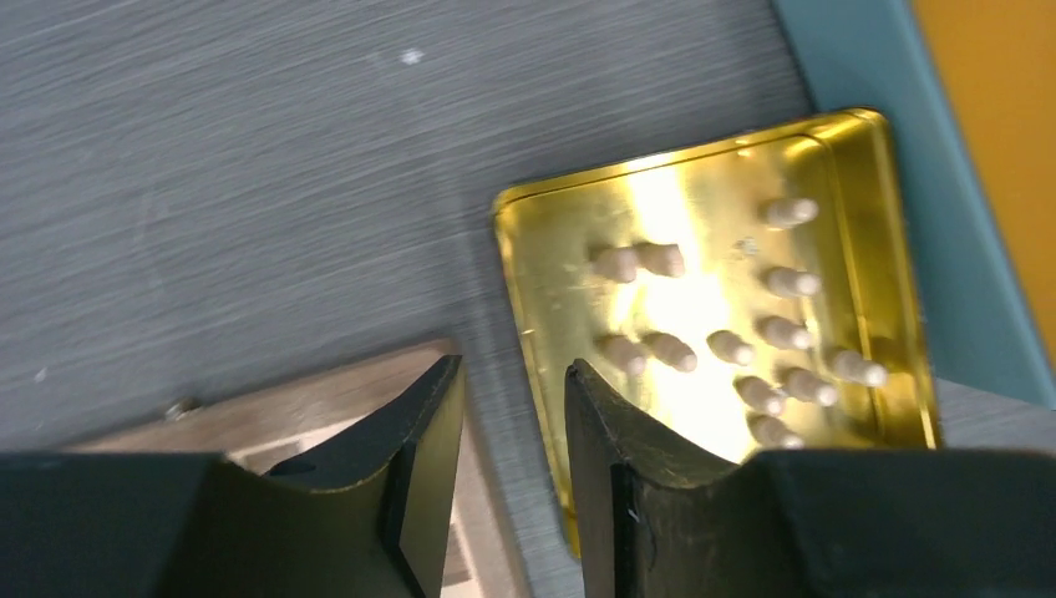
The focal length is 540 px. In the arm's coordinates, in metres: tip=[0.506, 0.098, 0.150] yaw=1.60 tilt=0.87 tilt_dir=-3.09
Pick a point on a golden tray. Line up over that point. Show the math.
Golden tray: pixel (694, 198)
Spot straight below the gripper: (519, 347)
Gap right in the image ≈ 0.086 m
Gap up in the image ≈ 0.072 m
Image right, in the arm's axes = (cos(yaw), sin(yaw)) = (cos(1.60), sin(1.60)) = (-0.029, 1.000)
Image up, in the arm's axes = (-sin(yaw), cos(yaw)) = (-1.000, -0.029)
Move = gap right × image right + gap up × image up = 0.086 × (-0.029, 1.000) + 0.072 × (-1.000, -0.029) = (-0.074, 0.084) m
Goal = tip + move = (0.506, 0.098) + (-0.074, 0.084) = (0.432, 0.182) m
Distance to move = √((-0.074)² + 0.084²) = 0.112 m
Lined up before the move (within 0.02 m)? 0.112 ≥ 0.02, so no
